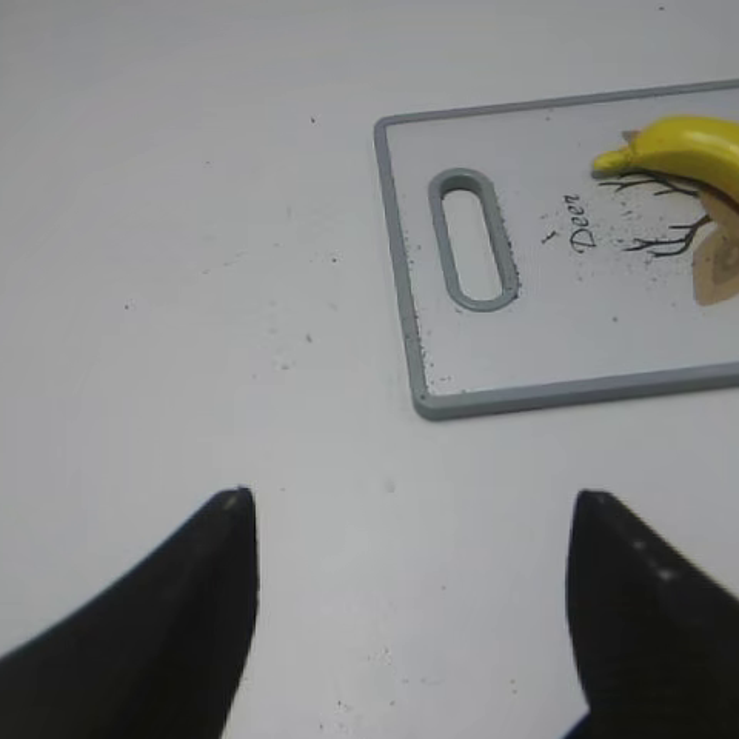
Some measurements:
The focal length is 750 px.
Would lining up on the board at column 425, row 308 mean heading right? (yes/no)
Yes
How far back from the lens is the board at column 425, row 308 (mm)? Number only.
407
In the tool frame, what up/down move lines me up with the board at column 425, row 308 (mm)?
down 50
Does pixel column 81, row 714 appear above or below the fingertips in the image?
Below
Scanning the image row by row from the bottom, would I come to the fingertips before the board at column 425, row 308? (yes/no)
Yes
